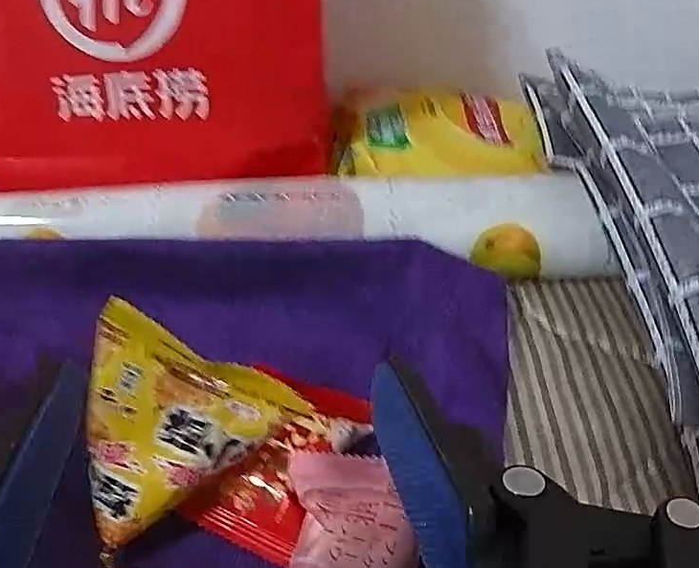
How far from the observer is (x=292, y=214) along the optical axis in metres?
0.293

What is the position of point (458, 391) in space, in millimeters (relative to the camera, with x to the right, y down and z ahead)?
(41, 40, 215)

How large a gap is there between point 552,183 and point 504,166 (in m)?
0.044

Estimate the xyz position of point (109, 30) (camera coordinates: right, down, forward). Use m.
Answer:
(-0.125, -0.136, 0.276)

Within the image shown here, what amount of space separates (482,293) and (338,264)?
71 mm

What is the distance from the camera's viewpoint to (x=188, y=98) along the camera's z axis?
0.987 feet

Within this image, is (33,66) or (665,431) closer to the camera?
(665,431)

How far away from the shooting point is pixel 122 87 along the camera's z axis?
0.297 m

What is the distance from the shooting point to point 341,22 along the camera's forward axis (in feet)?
1.271

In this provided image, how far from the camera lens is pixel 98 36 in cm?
27.8

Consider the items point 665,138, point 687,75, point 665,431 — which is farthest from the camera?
point 687,75

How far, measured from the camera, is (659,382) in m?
0.264

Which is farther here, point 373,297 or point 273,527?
point 373,297

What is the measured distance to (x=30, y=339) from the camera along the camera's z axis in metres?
0.264

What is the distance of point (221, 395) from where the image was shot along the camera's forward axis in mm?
178

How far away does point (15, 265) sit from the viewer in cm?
28.0

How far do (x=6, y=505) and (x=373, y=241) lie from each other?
0.232 meters

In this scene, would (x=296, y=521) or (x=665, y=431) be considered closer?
(x=296, y=521)

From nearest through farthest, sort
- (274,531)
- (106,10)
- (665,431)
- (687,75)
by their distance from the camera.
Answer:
(274,531), (665,431), (106,10), (687,75)

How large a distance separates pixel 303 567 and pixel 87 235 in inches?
7.94

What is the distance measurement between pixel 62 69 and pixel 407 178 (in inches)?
8.08

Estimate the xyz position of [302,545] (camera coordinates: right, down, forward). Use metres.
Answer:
(-0.012, 0.085, 0.177)

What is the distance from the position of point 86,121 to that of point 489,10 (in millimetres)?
287
